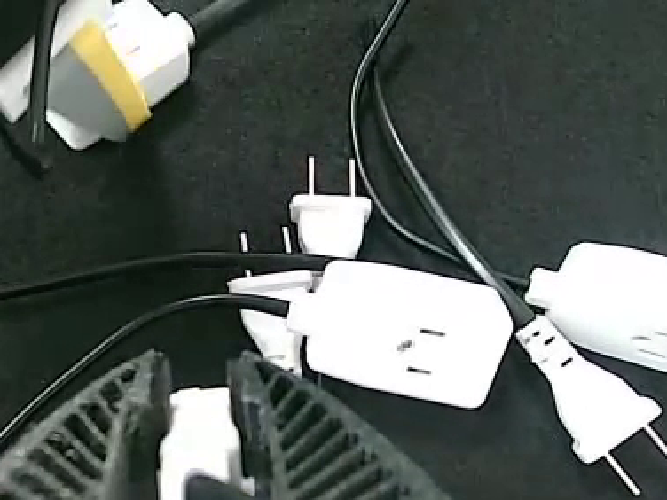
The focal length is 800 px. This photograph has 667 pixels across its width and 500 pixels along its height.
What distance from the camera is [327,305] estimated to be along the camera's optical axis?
214 mm

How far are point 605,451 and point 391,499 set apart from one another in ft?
0.41

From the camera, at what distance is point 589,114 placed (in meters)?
0.27

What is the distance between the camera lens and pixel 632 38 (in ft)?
0.93

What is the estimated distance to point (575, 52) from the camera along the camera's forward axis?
0.913ft

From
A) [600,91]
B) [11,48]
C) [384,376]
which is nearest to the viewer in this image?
[11,48]

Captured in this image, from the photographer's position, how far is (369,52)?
0.869 ft

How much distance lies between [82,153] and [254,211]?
0.06 meters

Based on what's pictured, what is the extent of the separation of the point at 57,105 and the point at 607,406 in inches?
6.34

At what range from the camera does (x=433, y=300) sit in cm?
20.9

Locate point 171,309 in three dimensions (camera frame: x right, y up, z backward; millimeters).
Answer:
(-47, -17, -228)

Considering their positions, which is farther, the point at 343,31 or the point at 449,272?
the point at 343,31

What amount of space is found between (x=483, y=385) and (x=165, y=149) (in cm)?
12.2

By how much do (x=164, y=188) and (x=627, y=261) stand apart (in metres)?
0.13

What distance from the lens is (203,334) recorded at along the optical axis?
0.747 ft

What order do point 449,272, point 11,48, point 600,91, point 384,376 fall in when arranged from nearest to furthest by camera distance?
point 11,48, point 384,376, point 449,272, point 600,91

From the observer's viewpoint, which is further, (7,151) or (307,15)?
(307,15)

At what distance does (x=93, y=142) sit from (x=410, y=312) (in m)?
0.12

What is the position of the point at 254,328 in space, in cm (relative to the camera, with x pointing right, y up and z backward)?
(-2.2, -2.2, -22.1)

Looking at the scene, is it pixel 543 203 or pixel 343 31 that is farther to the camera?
pixel 343 31

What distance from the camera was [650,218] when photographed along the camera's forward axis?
25.2cm

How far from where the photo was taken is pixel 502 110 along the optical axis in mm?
267

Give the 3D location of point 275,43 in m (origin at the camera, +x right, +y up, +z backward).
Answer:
(-0.020, 0.070, -0.275)
